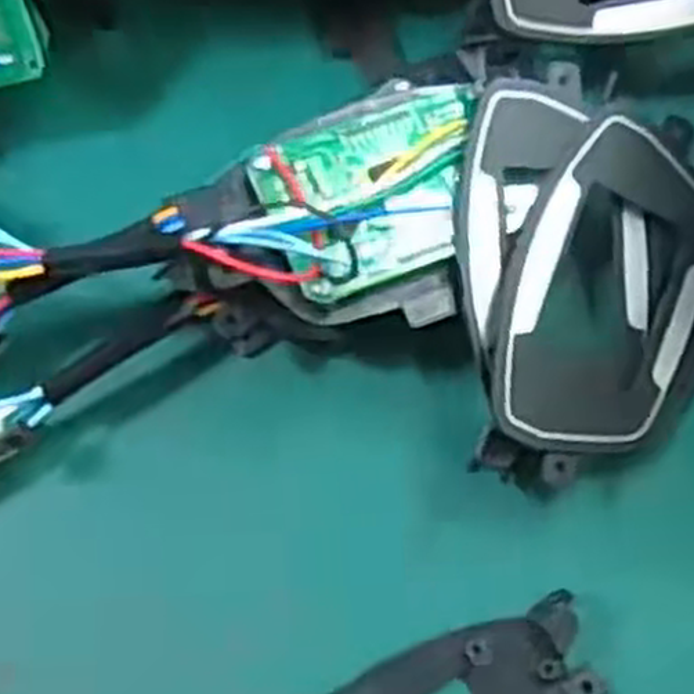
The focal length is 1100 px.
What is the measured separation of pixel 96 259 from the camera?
0.35 m

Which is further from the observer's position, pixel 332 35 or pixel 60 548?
pixel 332 35

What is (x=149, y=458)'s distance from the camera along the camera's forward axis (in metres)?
0.34

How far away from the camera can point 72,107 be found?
0.39 m

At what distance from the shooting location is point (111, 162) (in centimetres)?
38.6

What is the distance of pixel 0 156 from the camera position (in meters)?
0.38

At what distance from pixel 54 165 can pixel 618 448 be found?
0.21 metres

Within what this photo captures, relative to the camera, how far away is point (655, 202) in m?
0.32

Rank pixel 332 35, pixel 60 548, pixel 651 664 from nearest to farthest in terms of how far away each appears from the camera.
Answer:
pixel 651 664 < pixel 60 548 < pixel 332 35

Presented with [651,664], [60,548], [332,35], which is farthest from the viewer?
[332,35]

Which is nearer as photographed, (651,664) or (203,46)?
(651,664)

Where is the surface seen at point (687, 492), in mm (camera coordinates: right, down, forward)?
(100, 43, 313)

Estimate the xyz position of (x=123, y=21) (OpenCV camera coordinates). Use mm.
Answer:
(-76, -112, 395)

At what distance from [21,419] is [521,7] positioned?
193mm

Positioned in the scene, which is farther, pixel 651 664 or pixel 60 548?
pixel 60 548

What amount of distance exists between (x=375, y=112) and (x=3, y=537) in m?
0.17

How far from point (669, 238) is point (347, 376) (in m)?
0.11

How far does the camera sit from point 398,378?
0.34 m

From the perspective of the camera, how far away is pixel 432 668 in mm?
302

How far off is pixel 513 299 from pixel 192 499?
11.3 centimetres

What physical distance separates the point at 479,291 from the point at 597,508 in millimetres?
72

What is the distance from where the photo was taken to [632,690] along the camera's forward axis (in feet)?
0.98

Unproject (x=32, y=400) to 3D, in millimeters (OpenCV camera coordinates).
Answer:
(-89, 16, 331)
